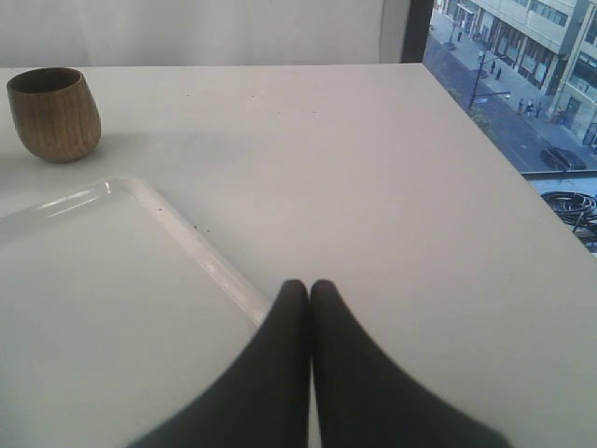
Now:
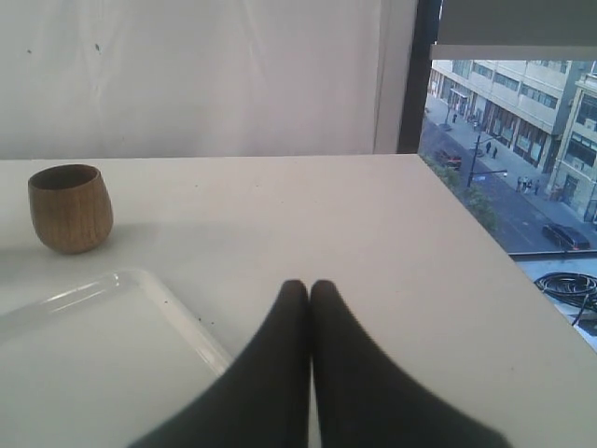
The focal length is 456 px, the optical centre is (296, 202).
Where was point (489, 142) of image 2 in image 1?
[493, 62]
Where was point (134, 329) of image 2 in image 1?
[129, 236]
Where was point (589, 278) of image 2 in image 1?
[585, 197]
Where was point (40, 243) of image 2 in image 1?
[26, 150]
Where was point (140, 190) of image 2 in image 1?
[129, 100]
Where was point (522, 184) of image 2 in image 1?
[525, 106]
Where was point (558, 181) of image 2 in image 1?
[560, 103]
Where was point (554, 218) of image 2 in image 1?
[553, 142]
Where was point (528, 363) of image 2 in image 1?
[526, 269]
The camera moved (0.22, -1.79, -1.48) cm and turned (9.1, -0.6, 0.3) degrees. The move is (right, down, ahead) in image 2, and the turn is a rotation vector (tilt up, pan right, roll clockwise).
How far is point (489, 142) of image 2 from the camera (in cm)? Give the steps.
In image 1: (493, 62)
Lens distortion: small
With the camera's turn undone = (493, 62) rotated by (-9.1, 0.6, -0.3) degrees = (491, 137)
Disparity in y = 137 − 142 = -5 px, too small to triangulate
Depth ≈ 211.9 cm
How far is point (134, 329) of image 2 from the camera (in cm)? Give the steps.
In image 1: (129, 236)
Lens distortion: small
With the camera's turn undone = (129, 236) rotated by (-9.1, 0.6, -0.3) degrees = (131, 311)
Disparity in y = 311 − 329 = -18 px
Pixels from centre = 311 − 202 = 109 px
Depth = (focal length × move down − pixels from centre × move ahead) / disparity = (456 × (-1.79) − 109 × (-1.48)) / (-18) = (-816.24 − (-161.32)) / (-18) = -654.92 / (-18) = 36.4 cm
